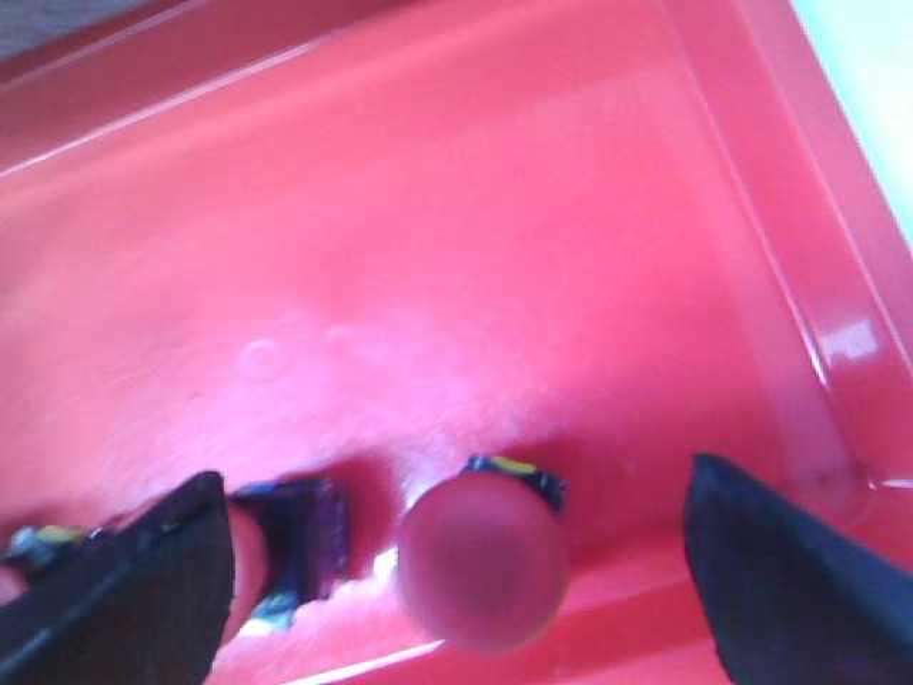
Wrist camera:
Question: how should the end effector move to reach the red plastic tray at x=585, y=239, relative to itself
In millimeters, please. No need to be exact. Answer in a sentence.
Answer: To bring the fingertips to the red plastic tray at x=585, y=239, the gripper must move 40 millimeters to the right, 16 millimeters up and 130 millimeters forward.

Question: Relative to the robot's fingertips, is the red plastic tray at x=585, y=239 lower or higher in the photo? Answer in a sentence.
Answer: The red plastic tray at x=585, y=239 is higher in the photo.

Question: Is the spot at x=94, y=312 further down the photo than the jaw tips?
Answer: No.

